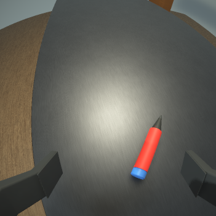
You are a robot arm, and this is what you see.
fingertips to the marker, forward component along the gripper's pointing direction only in cm? No need to be exact. Tell me briefly.
Answer:
5 centimetres along the approach axis.
Left of the end effector or right of it, where's the marker? Tell me briefly.
Answer:
Right.
